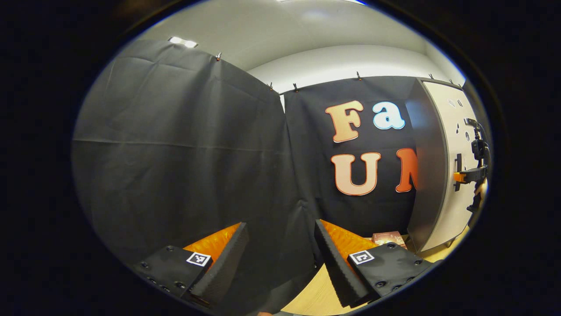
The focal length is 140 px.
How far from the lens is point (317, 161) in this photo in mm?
1051

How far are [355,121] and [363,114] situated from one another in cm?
9.0

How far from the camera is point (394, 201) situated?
66.6 cm

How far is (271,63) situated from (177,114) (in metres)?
2.190

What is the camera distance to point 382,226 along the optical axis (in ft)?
2.261

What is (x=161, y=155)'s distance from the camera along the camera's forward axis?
32.4cm

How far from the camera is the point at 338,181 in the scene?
3.046ft

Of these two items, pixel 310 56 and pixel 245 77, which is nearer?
pixel 245 77

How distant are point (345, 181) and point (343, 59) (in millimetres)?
1627

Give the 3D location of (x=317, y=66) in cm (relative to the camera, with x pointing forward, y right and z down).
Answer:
(138.1, 48.2, -136.1)

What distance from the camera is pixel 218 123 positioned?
54.4cm

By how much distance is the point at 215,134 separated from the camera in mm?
527

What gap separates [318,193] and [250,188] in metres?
0.599

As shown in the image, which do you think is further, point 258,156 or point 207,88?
point 258,156

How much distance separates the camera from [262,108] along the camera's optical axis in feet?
2.866

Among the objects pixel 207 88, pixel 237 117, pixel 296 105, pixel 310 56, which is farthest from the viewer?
pixel 310 56

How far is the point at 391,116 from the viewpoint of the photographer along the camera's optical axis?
708 mm

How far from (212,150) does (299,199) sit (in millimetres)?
795

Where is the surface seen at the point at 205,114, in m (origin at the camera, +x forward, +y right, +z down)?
(0.488, -0.303, -0.208)

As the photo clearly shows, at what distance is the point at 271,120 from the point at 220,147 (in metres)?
0.504

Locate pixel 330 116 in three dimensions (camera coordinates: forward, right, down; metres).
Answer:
(0.982, 0.389, -0.377)

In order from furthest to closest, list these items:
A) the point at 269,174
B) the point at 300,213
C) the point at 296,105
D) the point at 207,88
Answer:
the point at 296,105
the point at 300,213
the point at 269,174
the point at 207,88

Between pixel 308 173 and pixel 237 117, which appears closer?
pixel 237 117
